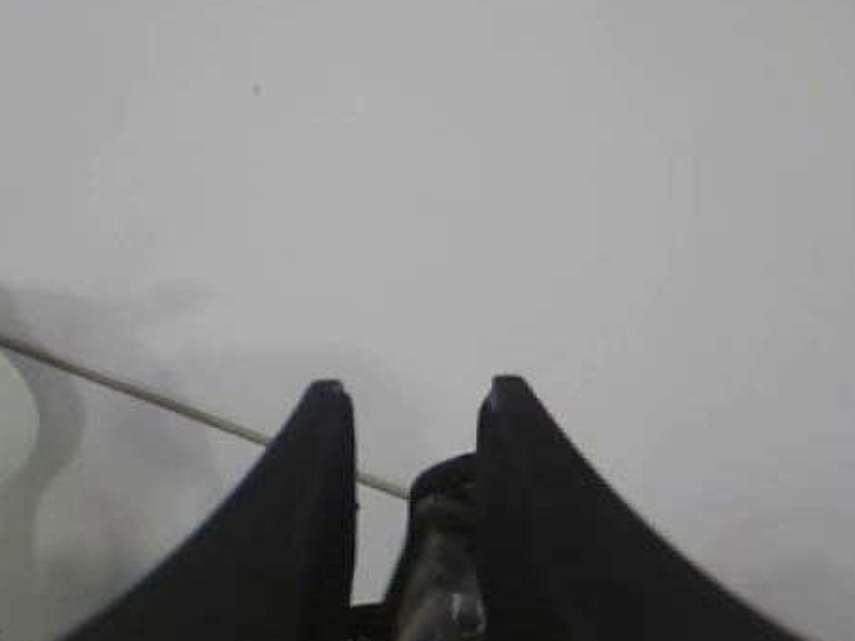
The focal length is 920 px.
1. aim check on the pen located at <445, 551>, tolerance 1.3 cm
no
